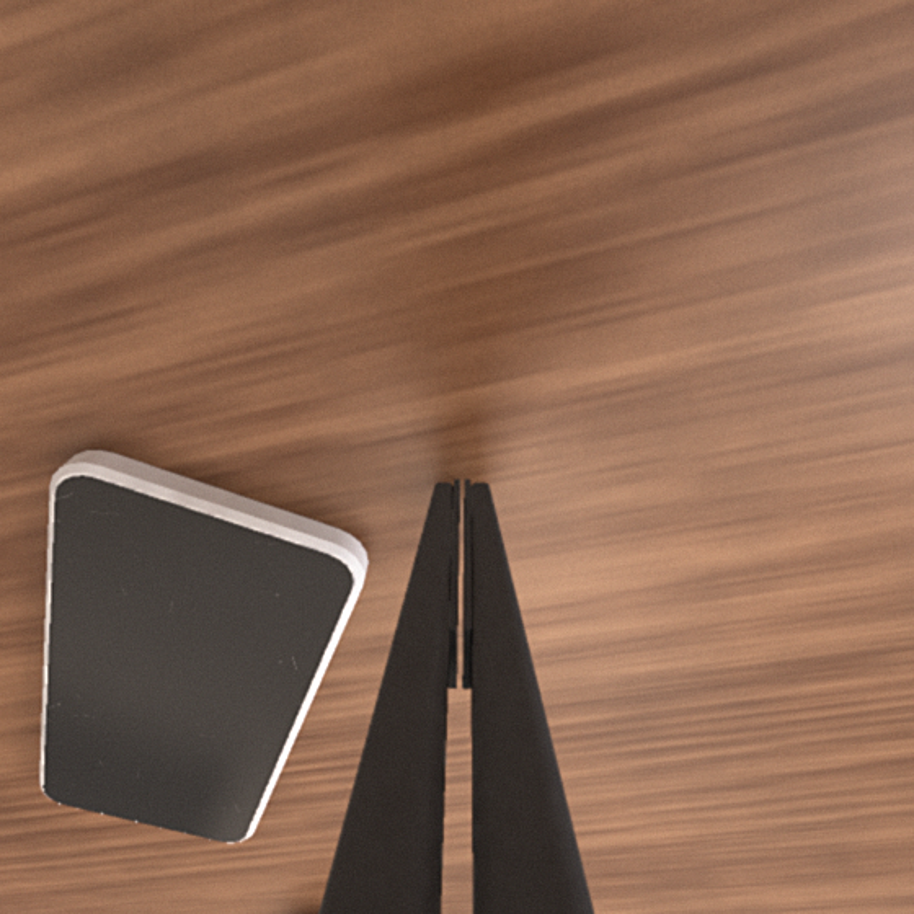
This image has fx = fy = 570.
Sideways and up-down adjustment to point the claw at the phone, in cm? Positive means right and down. -> [-6.9, +4.2]
Estimate the distance from the fingertips to the spot at (519,150). (Unit: cm) -> 6.6
What's the along-axis gap between the gripper tips and the spot at (722,26), in cm? -> 0.5
If I want the fingers aimed exactly at the spot at (722,26), how do I shift them without going forward, in cm? Count right and down as positive. -> [+3.6, -8.1]
